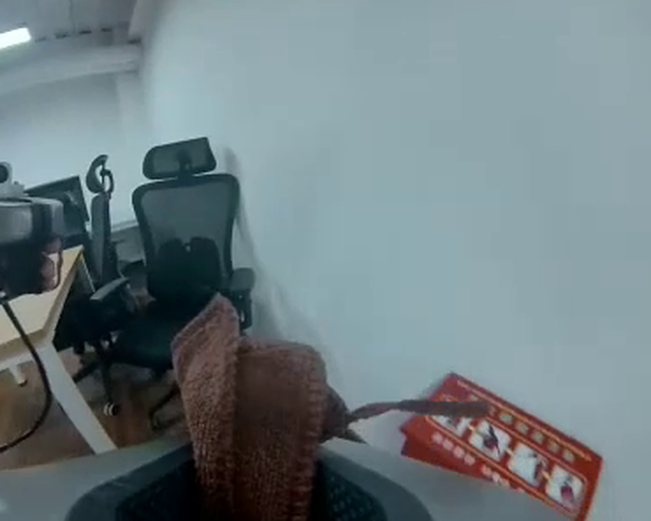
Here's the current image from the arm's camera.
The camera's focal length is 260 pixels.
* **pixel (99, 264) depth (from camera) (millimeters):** 859
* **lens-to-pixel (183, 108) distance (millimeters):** 1359
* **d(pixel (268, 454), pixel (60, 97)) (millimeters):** 3714
